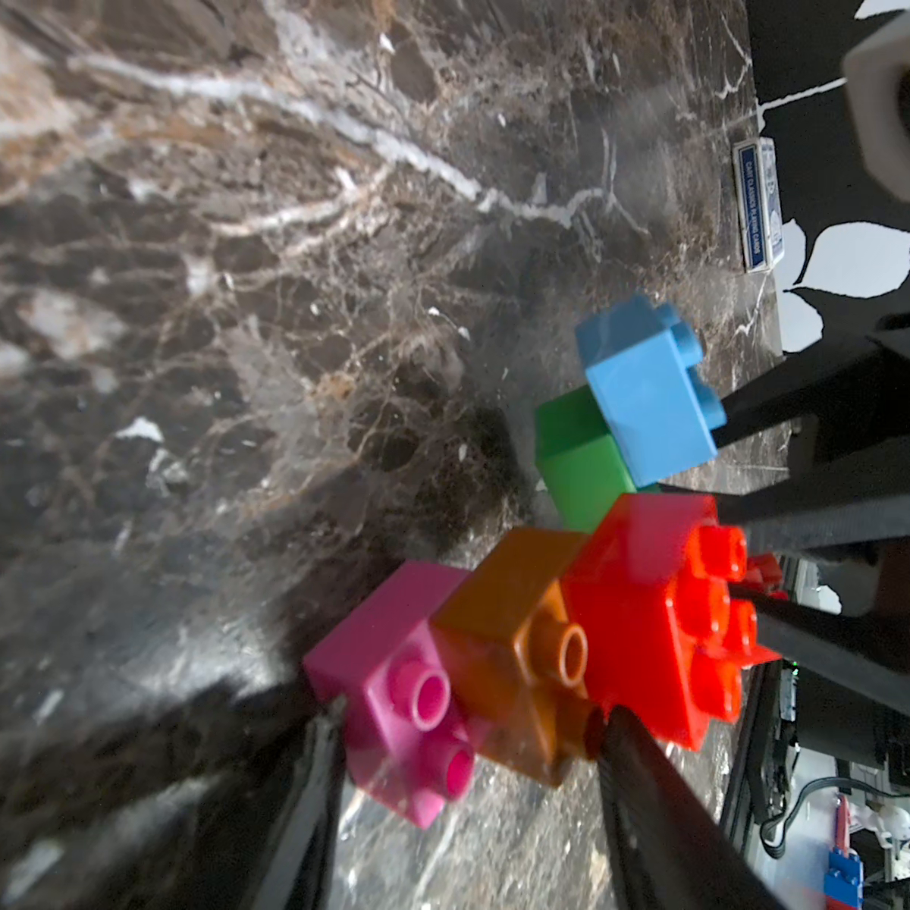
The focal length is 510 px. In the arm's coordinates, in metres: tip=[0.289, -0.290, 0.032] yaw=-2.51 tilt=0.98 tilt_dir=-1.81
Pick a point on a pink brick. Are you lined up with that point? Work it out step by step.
Pink brick: at (409, 753)
Spot straight below the gripper: (460, 730)
Gap right in the image: about -0.010 m
Gap up in the image: about -0.002 m
Image right, in the arm's axes = (cos(yaw), sin(yaw)) = (cos(-2.51), sin(-2.51)) = (-0.807, -0.590)
Image up, in the arm's axes = (-sin(yaw), cos(yaw)) = (0.590, -0.807)
Move = gap right * image right + gap up * image up = -0.010 * (-0.807, -0.590) + (-0.002) * (0.590, -0.807) = (0.007, 0.008) m
Target = tip + move = (0.289, -0.290) + (0.007, 0.008) = (0.296, -0.282) m
Length of the move = sqrt(0.007^2 + 0.008^2) = 0.011 m
Lined up (within 0.02 m)? 0.011 < 0.02, so yes
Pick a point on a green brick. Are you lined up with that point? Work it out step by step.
Green brick: at (575, 456)
Spot straight below the gripper: (460, 730)
Gap right in the image: about 0.035 m
Gap up in the image: about 0.048 m
Image right, in the arm's axes = (cos(yaw), sin(yaw)) = (cos(-2.51), sin(-2.51)) = (-0.807, -0.590)
Image up, in the arm's axes = (-sin(yaw), cos(yaw)) = (0.590, -0.807)
Move = gap right * image right + gap up * image up = 0.035 * (-0.807, -0.590) + 0.048 * (0.590, -0.807) = (0.000, -0.059) m
Target = tip + move = (0.289, -0.290) + (0.000, -0.059) = (0.289, -0.349) m
Length of the move = sqrt(0.000^2 + (-0.059)^2) = 0.059 m
Lined up (within 0.02 m)? 0.059 >= 0.02, so no
